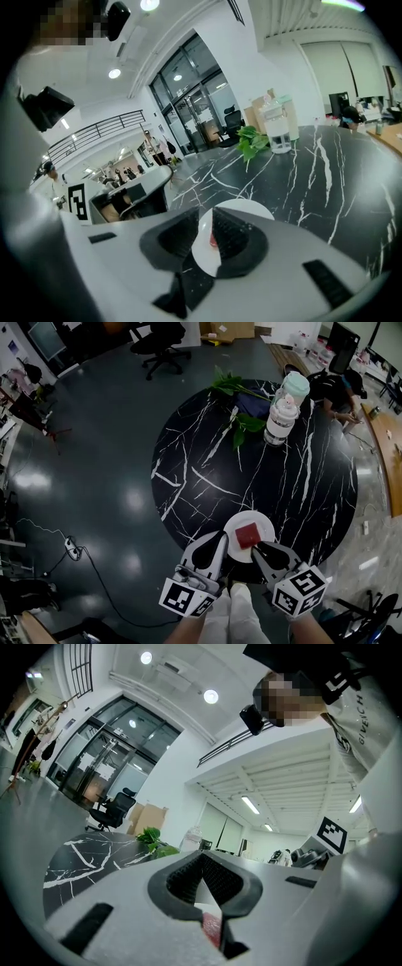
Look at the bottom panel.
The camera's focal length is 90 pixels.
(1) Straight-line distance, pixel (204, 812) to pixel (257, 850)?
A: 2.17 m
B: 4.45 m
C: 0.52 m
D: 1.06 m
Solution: B
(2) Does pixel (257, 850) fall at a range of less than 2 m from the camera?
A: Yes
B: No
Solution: B
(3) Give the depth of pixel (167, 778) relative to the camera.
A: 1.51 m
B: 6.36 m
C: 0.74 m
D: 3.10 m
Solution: D
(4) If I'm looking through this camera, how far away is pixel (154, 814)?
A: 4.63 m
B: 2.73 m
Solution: B
